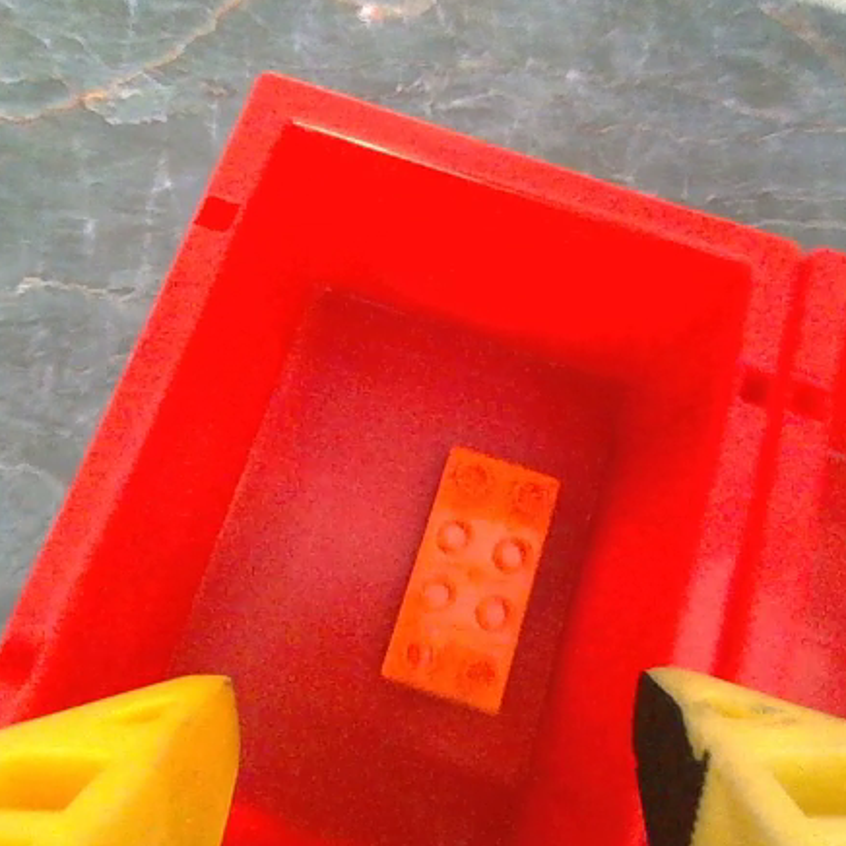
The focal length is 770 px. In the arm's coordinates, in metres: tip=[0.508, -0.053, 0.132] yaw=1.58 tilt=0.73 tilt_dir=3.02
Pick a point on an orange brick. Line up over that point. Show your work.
Orange brick: pixel (470, 583)
Going straight down, the gripper lands at: (381, 677)
Offset right in the picture ≈ 0.023 m
Offset up in the picture ≈ 0.024 m
Picture right, in the arm's axes = (cos(yaw), sin(yaw)) = (cos(1.58), sin(1.58)) = (-0.009, 1.000)
Picture up, in the arm's axes = (-sin(yaw), cos(yaw)) = (-1.000, -0.009)
Move = offset right × picture right + offset up × picture up = 0.023 × (-0.009, 1.000) + 0.024 × (-1.000, -0.009) = (-0.024, 0.023) m
Target = tip + move = (0.508, -0.053) + (-0.024, 0.023) = (0.484, -0.030) m
Length of the move = √((-0.024)² + 0.023²) = 0.033 m
Lined up before the move (within 0.02 m)? 0.033 ≥ 0.02, so no
